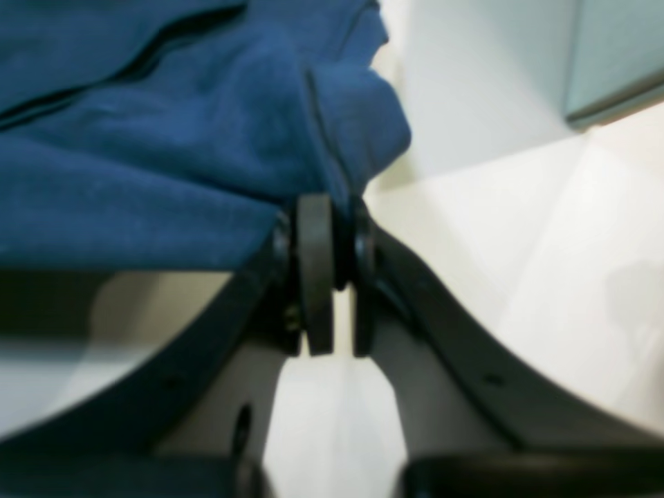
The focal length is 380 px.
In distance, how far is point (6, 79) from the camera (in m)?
0.173

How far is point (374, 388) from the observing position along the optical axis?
0.221 meters

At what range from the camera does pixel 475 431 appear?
5.3 centimetres

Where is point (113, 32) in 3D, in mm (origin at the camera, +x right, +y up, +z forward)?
(-106, 105, 183)

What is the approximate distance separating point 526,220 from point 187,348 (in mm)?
251

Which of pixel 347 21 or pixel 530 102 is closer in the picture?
pixel 347 21

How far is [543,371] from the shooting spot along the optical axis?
9.97 inches

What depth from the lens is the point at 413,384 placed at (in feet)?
0.249

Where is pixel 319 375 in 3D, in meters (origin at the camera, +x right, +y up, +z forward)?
(-0.007, -0.071, 0.213)

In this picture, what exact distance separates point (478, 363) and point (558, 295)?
24.1 centimetres

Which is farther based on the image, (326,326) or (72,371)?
(72,371)

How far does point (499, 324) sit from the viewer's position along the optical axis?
0.246m

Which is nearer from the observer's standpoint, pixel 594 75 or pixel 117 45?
pixel 117 45

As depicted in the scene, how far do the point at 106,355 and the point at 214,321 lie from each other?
0.148m

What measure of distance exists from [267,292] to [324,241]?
22mm

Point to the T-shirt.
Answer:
[101, 172]

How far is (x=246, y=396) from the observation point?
0.073 meters

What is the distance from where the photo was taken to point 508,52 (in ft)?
0.852
